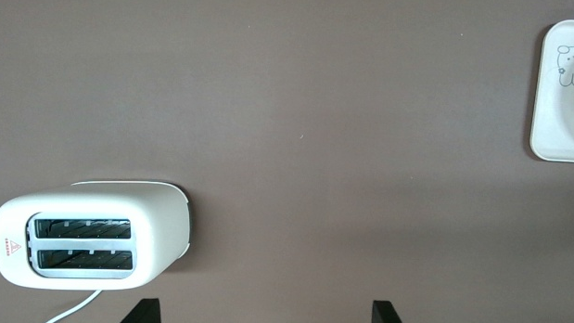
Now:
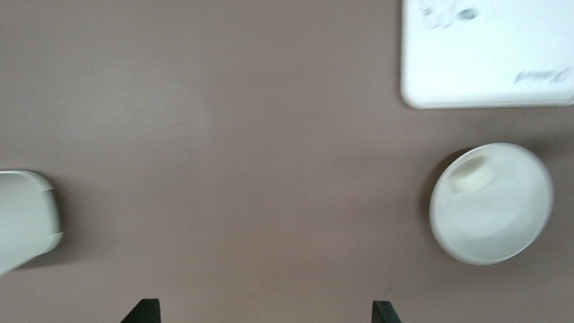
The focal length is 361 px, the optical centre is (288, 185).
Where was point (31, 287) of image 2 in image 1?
[154, 290]
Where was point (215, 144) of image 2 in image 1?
[345, 175]
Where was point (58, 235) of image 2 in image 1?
[189, 244]
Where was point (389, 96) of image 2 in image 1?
[515, 145]
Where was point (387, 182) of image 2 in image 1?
[504, 227]
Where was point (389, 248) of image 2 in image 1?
[499, 291]
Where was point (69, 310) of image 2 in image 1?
[185, 316]
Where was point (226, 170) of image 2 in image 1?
[352, 200]
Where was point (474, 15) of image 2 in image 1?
out of view
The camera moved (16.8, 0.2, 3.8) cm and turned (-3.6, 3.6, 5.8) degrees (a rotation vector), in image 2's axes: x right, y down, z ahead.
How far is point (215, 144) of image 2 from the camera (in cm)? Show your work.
Same point in image 1: (345, 175)
Lens distortion: small
Without the rotation = (345, 175) rotated by (3.6, -3.6, -5.8) degrees = (320, 148)
Shift in x = 320 - 215 = 105 px
Pixels from centre = 320 - 288 = 32 px
Depth = (focal length × move right - pixels from centre × move ahead) / shift = (361 × 16.8 - 32 × 3.8) / 105 = (6064.8 - 121.6) / 105 = 5943.2 / 105 = 56.6 cm
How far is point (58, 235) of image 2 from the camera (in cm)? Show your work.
Same point in image 1: (189, 244)
Lens distortion: small
Without the rotation = (189, 244) rotated by (3.6, -3.6, -5.8) degrees = (171, 233)
Shift in x = 171 - 58 = 113 px
Pixels from centre = 171 - 288 = -117 px
Depth = (focal length × move right - pixels from centre × move ahead) / shift = (361 × 16.8 - (-117) × 3.8) / 113 = (6064.8 - (-444.6)) / 113 = 6509.4 / 113 = 57.6 cm
